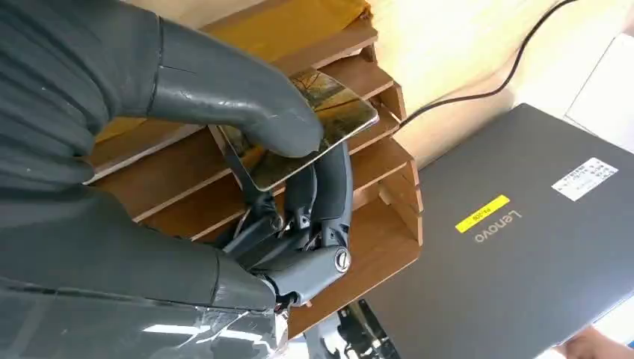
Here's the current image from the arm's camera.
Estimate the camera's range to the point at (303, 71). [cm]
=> ~16.8 centimetres
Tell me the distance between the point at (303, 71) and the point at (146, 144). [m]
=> ~0.086 metres
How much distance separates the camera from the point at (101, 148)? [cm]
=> ~15.2 centimetres
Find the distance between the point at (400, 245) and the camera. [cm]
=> ~26.9 centimetres
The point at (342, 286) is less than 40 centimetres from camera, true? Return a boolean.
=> true
